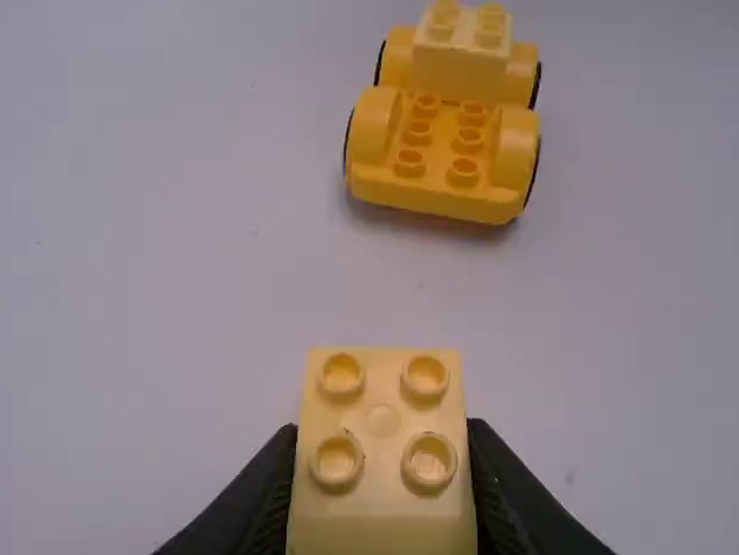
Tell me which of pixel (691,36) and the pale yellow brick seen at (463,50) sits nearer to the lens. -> The pale yellow brick seen at (463,50)
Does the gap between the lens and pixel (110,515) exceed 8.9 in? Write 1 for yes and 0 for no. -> 0
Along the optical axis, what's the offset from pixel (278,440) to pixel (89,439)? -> 0.9 in
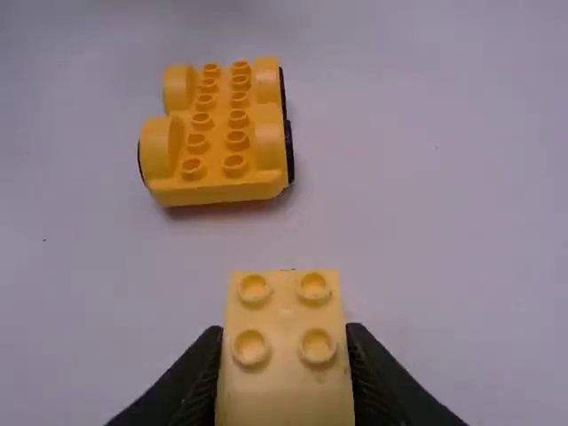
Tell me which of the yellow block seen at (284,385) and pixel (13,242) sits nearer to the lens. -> The yellow block seen at (284,385)
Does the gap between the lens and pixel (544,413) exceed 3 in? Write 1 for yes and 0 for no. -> 1
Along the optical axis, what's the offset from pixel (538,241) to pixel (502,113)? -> 2.2 in
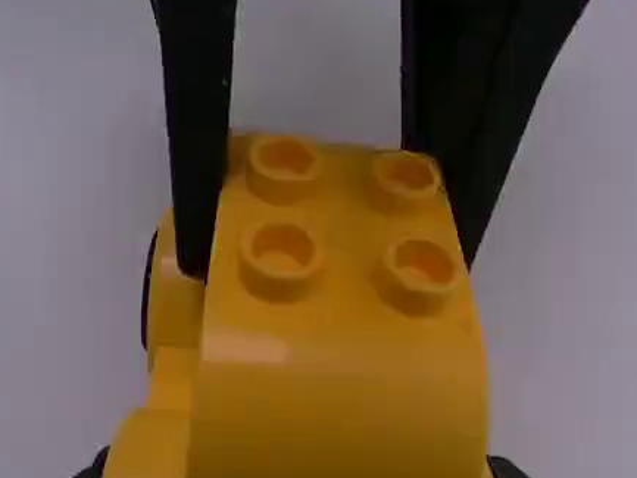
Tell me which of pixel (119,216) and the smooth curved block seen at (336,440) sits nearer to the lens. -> The smooth curved block seen at (336,440)
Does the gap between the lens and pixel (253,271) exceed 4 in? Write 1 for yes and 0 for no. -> 0
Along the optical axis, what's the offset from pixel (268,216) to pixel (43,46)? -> 5.1 in
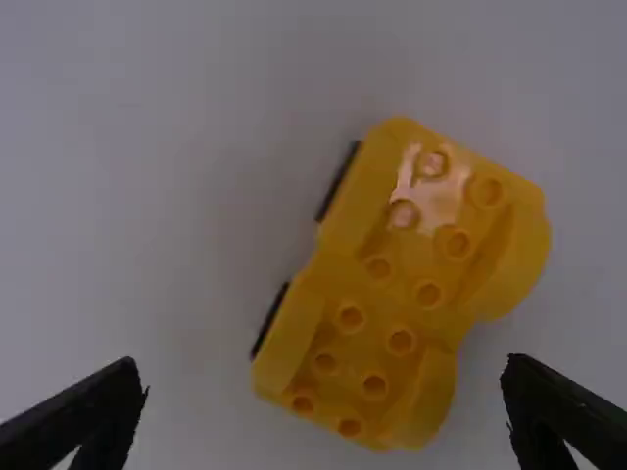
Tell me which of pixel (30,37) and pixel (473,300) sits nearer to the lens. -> Pixel (473,300)
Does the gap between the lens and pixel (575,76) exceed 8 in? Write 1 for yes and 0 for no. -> 0
